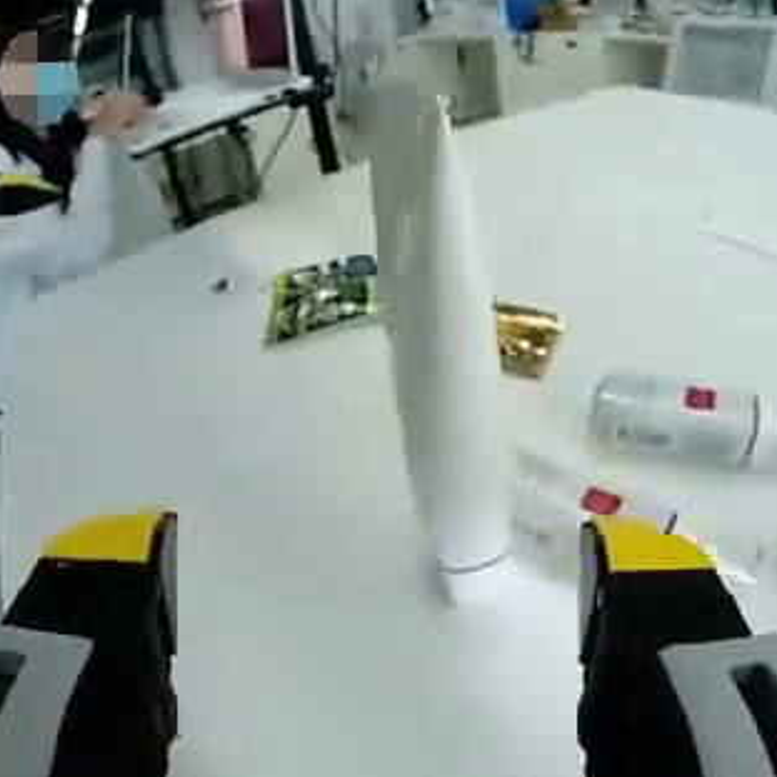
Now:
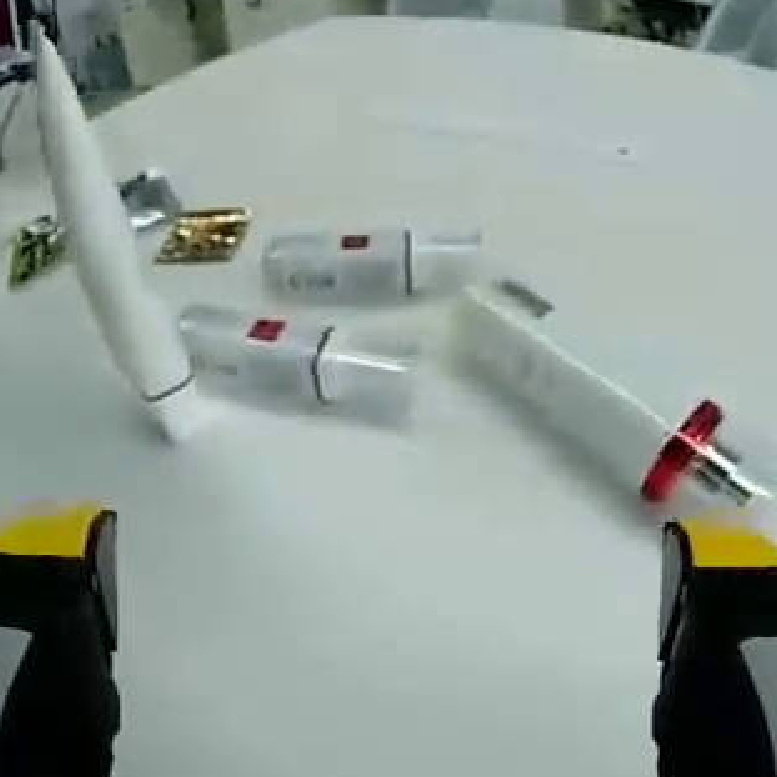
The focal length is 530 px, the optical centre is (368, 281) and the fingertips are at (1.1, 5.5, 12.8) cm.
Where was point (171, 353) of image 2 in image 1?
[495, 519]
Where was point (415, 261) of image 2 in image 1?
[762, 433]
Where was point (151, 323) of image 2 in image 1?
[487, 482]
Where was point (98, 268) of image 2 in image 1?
[445, 399]
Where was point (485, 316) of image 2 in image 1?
out of view
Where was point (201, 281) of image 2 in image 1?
[509, 402]
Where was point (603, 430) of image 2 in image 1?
out of view
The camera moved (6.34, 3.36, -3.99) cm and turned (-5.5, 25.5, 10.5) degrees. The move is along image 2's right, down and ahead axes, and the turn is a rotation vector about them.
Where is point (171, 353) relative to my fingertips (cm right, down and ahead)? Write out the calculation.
Match in image 1: (495, 519)
Lens distortion: too large to triangulate
Depth ≈ 20.7 cm
Right of the camera ≈ -8.2 cm
Down from the camera ≈ 3.0 cm
From the fingertips = (right, down, depth) - fingertips = (-8.2, 3.0, 20.7) - (1.1, 5.5, 12.8) = (-9.3, -2.5, 7.9) cm
Between the fingers? no
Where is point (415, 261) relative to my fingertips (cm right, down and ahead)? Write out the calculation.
Match in image 1: (762, 433)
Lens distortion: too large to triangulate
Depth ≈ 28.7 cm
Right of the camera = (x - centre x) × depth / focal length = (415 - 368) × 28.7 / 530 = 2.5 cm
Down from the camera = (y - centre y) × depth / focal length = (261 - 281) × 28.7 / 530 = -1.1 cm
From the fingertips = (right, down, depth) - fingertips = (2.5, -1.1, 28.7) - (1.1, 5.5, 12.8) = (1.4, -6.6, 15.9) cm
Between the fingers? no
